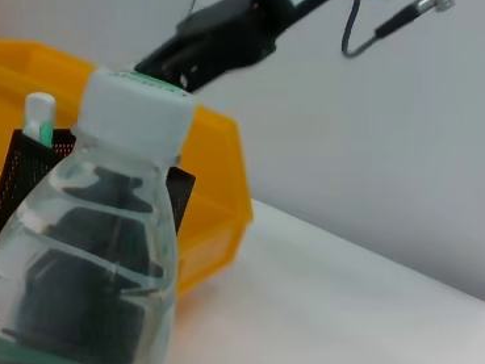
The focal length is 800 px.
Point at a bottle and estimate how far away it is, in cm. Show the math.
Pixel: (70, 317)
Endpoints: (3, 230), (175, 279)
Apparent size = √((175 - 3)² + (279 - 230)²) = 179 px
Actual size ≈ 5.1 cm
Depth = focal length × actual size / apparent size = 800 × 5.1 / 179 = 22.8 cm
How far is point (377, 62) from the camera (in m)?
0.848
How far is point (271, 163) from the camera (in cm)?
89.6
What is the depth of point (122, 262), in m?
0.219
